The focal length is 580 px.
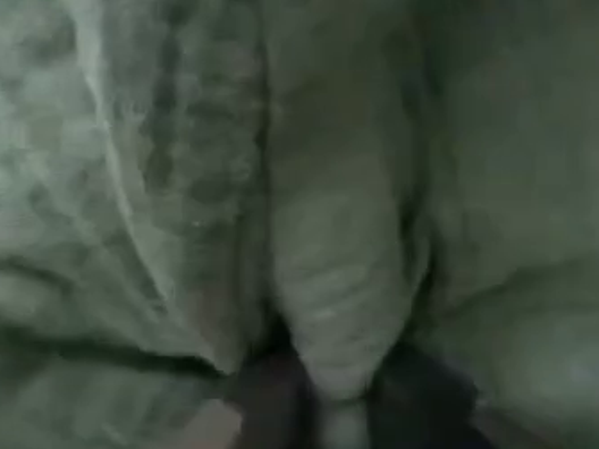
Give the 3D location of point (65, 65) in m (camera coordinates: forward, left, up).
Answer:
(0.087, 0.035, 0.024)

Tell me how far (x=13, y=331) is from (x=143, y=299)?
1.02 inches

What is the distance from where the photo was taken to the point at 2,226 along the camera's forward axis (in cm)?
9.3

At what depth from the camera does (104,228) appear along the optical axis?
9.0 cm

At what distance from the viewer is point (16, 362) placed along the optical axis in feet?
0.335

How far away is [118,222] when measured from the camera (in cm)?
8.9

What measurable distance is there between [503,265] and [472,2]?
0.040 m

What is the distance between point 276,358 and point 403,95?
4.4cm

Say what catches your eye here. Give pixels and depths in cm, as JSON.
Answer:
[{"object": "dark green garment", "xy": [326, 330], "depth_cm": 8.6}]

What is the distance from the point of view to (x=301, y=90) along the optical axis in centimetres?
8.5

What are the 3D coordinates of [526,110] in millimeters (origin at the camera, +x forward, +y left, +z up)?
(89, -34, 17)

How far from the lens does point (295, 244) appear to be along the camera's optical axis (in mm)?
86

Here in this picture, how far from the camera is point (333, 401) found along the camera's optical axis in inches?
3.36

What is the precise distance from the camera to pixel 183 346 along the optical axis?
9.6 centimetres

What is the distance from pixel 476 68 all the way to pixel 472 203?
0.020 metres
